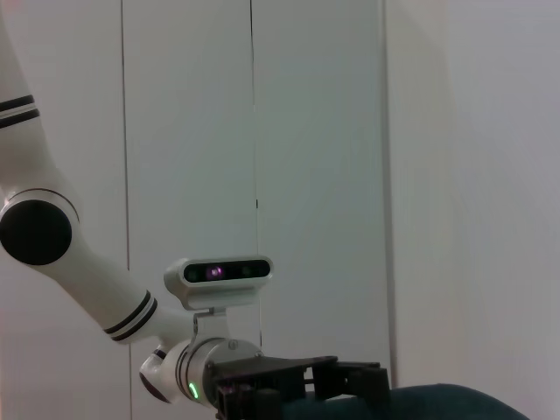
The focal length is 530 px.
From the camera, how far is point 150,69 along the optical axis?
56.89 inches

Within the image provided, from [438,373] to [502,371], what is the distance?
270mm

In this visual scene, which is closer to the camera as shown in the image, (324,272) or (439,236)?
(439,236)

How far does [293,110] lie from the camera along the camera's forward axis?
1.443 metres

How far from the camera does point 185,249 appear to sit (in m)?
1.461

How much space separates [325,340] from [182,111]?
741 millimetres

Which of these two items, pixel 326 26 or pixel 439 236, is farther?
pixel 326 26

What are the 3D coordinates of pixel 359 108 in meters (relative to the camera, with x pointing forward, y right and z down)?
(1.437, 0.199, -0.282)

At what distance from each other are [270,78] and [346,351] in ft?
2.538

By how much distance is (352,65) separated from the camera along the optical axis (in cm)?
143.8

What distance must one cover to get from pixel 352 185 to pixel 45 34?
924 mm

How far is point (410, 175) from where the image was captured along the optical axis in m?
1.270

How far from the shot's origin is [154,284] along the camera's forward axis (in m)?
1.465

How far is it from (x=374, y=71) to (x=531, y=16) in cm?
66.6

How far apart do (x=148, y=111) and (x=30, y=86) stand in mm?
330

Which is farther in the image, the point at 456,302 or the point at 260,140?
the point at 260,140

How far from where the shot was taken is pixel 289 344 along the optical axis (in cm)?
146.1

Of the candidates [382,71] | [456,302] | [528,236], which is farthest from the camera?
[382,71]

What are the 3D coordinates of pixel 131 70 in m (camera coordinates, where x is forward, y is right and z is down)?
(1.446, -0.418, -0.384)

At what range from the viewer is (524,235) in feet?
2.743

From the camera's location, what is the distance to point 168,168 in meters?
1.454

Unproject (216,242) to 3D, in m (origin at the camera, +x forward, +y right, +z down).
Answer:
(1.457, -0.191, 0.085)

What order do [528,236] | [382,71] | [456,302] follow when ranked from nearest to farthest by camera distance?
1. [528,236]
2. [456,302]
3. [382,71]
